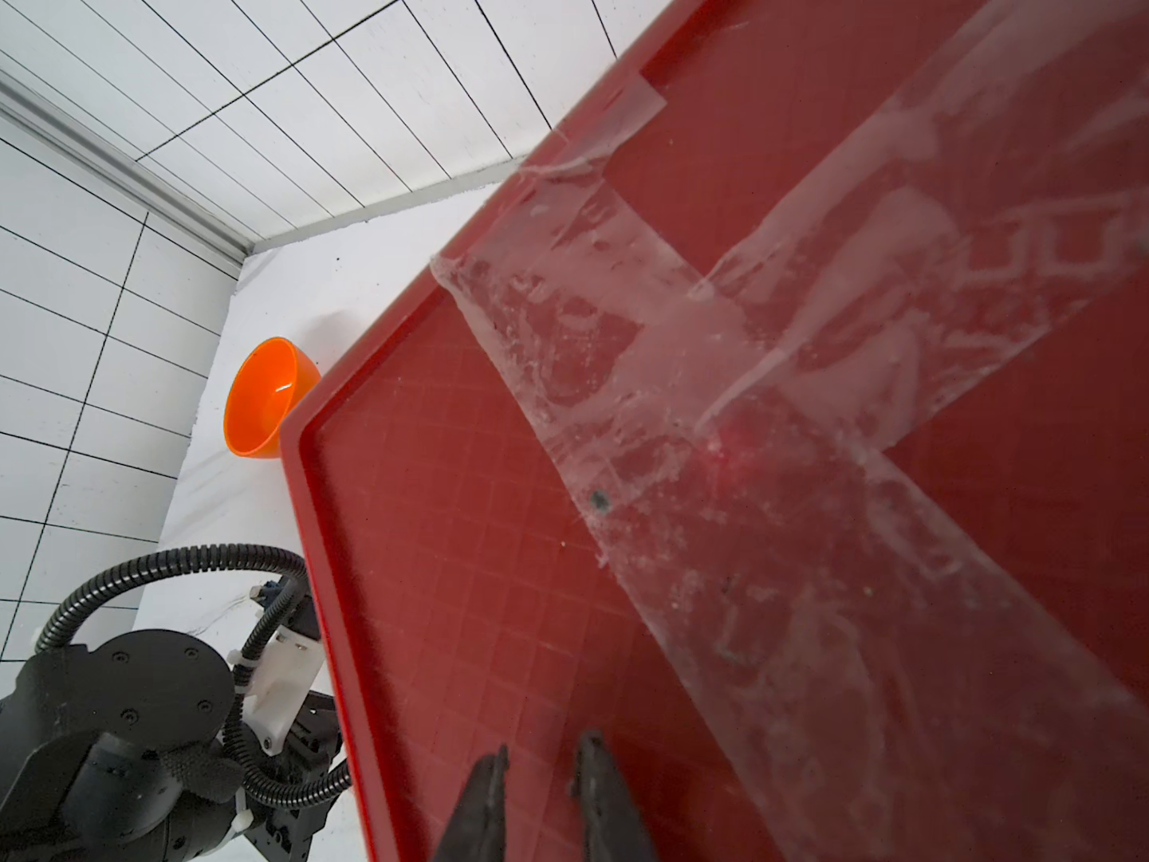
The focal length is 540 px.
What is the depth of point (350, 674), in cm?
13.2
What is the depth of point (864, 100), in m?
0.106
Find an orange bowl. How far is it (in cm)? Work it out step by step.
Pixel: (277, 376)
Edges: (236, 453), (294, 346)
Span in pixels = √((294 - 236)² + (453 - 346)²) = 122 px
Physical span ≈ 11.0 cm
Distance = focal length × physical span / span in pixels = 540 × 11.0 / 122 = 48.7 cm
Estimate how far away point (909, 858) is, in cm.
7.5
